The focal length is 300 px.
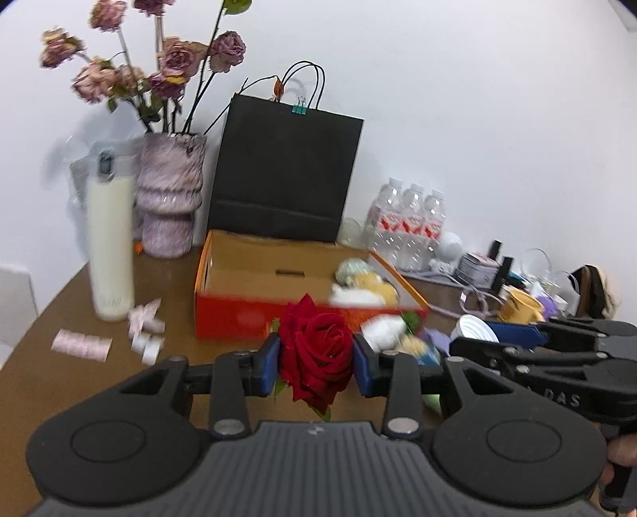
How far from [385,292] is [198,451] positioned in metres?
0.454

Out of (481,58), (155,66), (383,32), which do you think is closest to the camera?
(155,66)

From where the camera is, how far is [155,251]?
529 mm

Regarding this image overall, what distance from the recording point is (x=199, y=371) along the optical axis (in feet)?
0.299

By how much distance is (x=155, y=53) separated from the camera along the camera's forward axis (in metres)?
0.438

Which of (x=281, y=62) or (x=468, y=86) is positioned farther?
(x=468, y=86)

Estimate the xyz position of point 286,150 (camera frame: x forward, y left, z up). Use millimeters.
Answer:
(517, 57, 215)

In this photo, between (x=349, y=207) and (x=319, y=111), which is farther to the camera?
(x=349, y=207)

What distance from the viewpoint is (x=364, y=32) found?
51.8 cm

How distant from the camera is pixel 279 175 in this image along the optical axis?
0.530m

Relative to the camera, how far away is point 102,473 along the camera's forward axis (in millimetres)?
35

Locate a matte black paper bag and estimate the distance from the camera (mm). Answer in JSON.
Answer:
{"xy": [285, 170], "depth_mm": 529}

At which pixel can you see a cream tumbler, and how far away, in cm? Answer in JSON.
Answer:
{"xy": [109, 247], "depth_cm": 30.0}

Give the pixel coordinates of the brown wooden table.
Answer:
(47, 358)

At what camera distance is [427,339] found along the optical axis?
0.428 m

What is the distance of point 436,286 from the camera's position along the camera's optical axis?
716mm

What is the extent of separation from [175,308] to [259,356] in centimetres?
34.9

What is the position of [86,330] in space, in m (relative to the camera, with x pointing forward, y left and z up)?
(0.297, 0.302, -0.082)

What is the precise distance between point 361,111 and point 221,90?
1.027 feet

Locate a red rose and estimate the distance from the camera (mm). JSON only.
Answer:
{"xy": [316, 351], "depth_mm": 129}

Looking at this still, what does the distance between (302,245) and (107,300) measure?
36.5cm
